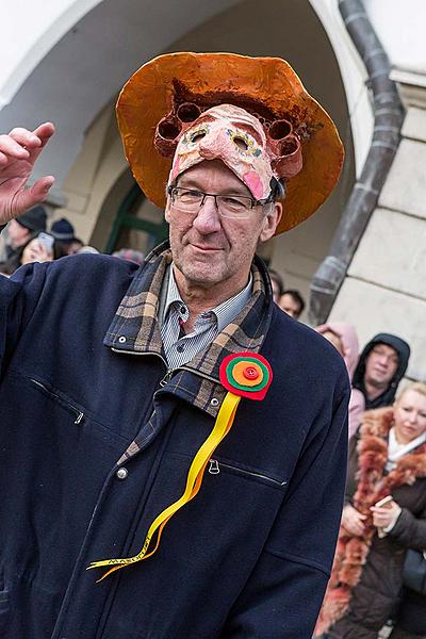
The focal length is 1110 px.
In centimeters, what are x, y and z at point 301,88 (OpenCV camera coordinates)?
(20, -52, 250)

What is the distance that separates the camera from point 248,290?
8.27 feet

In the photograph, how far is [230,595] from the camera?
2.35 metres

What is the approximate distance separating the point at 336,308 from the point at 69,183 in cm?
613

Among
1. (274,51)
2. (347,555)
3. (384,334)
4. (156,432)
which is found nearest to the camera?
(156,432)

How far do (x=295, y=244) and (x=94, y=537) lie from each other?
8.96 meters

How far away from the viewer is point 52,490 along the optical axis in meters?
2.35

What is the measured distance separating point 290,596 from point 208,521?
0.26m

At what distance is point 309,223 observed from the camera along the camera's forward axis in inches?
433

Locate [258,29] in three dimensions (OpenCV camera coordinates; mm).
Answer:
(420, -2692, 10305)

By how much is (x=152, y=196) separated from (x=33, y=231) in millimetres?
4558

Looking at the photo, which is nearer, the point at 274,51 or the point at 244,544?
the point at 244,544

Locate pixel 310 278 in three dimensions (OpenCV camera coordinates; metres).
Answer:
(0.98, -0.41, 11.14)

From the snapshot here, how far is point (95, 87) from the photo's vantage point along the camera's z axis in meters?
9.11

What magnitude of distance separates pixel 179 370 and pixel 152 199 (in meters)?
0.61

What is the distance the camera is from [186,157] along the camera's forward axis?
2.42 metres

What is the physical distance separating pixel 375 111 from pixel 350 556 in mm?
2906

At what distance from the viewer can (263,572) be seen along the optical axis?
238cm

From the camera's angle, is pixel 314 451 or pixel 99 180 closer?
pixel 314 451

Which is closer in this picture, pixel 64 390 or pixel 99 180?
pixel 64 390

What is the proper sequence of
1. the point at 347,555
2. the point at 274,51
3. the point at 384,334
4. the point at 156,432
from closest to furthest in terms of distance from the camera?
the point at 156,432 < the point at 347,555 < the point at 384,334 < the point at 274,51

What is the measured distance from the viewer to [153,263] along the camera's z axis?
99.6 inches

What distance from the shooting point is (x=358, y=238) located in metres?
6.60
